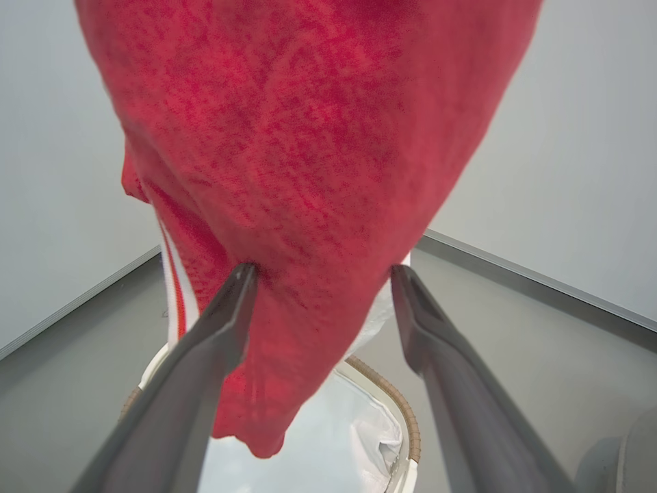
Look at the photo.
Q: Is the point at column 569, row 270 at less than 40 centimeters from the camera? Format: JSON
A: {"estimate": false}
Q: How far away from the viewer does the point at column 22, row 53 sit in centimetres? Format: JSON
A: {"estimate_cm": 35.5}
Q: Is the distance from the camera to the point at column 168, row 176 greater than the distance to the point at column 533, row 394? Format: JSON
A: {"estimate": false}
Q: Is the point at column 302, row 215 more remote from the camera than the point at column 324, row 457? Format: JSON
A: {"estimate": false}
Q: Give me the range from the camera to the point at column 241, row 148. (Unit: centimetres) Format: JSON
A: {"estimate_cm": 8.9}
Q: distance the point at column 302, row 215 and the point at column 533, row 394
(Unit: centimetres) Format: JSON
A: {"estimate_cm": 59.3}
